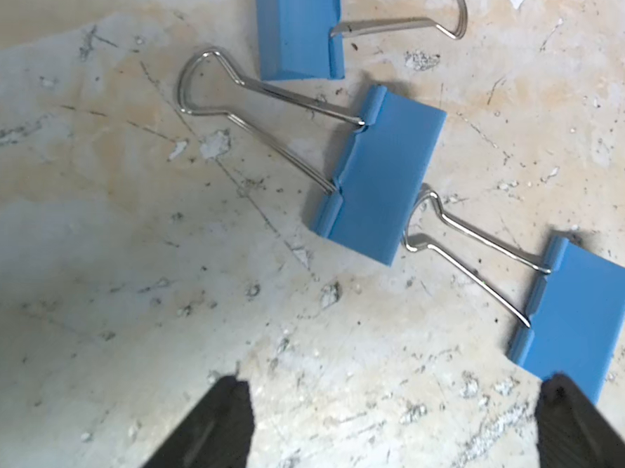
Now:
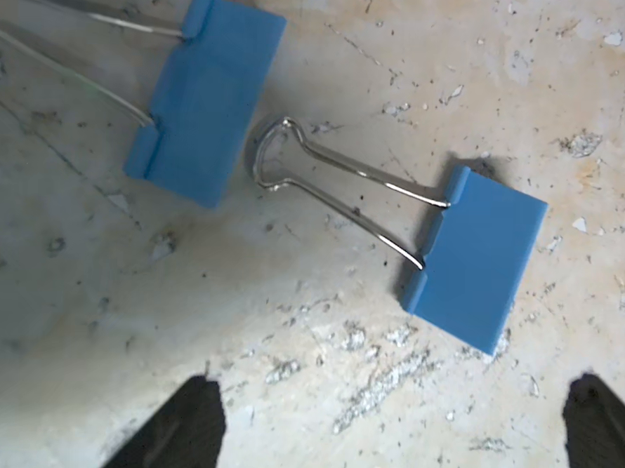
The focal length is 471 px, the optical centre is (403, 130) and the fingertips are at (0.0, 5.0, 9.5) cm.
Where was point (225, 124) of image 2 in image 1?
[396, 196]
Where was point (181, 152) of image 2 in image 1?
[359, 217]
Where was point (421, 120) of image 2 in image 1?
[526, 195]
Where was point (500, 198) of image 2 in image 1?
[595, 266]
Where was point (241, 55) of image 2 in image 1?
[406, 138]
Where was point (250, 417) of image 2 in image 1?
[386, 454]
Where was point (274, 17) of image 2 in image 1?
[435, 110]
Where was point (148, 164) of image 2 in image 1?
[333, 225]
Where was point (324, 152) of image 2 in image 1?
[453, 220]
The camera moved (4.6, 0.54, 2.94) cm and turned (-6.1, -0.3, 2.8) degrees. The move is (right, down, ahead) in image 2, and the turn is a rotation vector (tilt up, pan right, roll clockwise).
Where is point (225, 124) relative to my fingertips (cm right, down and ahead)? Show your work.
Match in image 1: (396, 196)
Lens distortion: small
Corrected for the turn = (396, 196) rotated by (6.1, 0.3, -2.8) degrees = (401, 146)
Parallax in x = 401 - 225 = 176 px
Pixels from centre = 401 - 403 = -2 px
Depth = (focal length · move right - pixels from centre · move ahead) / parallax = (471 · 4.6 - (-2) · 2.94) / 176 = (2166.6 - (-5.88)) / 176 = 2172.48 / 176 = 12.3 cm
Right of the camera = (x - centre x) · depth / focal length = (225 - 403) · 12.3 / 471 = -4.6 cm
Down from the camera = (y - centre y) · depth / focal length = (124 - 130) · 12.3 / 471 = -0.2 cm
Offset = (right, down, depth) - fingertips = (-4.6, -0.2, 12.3) - (0.0, 5.0, 9.5) = (-4.6, -5.2, 2.8) cm
Is that point where the fingertips would close? no
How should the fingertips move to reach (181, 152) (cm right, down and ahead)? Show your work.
Match in image 1: (359, 217)
Lens distortion: small
Corrected for the turn = (359, 217) rotated by (6.1, 0.3, -2.8) degrees = (365, 168)
Parallax in x = 365 - 181 = 184 px
Pixels from centre = 365 - 403 = -38 px
Depth = (focal length · move right - pixels from centre · move ahead) / parallax = (471 · 4.6 - (-38) · 2.94) / 184 = (2166.6 - (-111.72)) / 184 = 2278.32 / 184 = 12.4 cm
Right of the camera = (x - centre x) · depth / focal length = (181 - 403) · 12.4 / 471 = -5.8 cm
Down from the camera = (y - centre y) · depth / focal length = (152 - 130) · 12.4 / 471 = 0.6 cm
Offset = (right, down, depth) - fingertips = (-5.8, 0.6, 12.4) - (0.0, 5.0, 9.5) = (-5.8, -4.4, 2.9) cm
Is that point where the fingertips would close? no
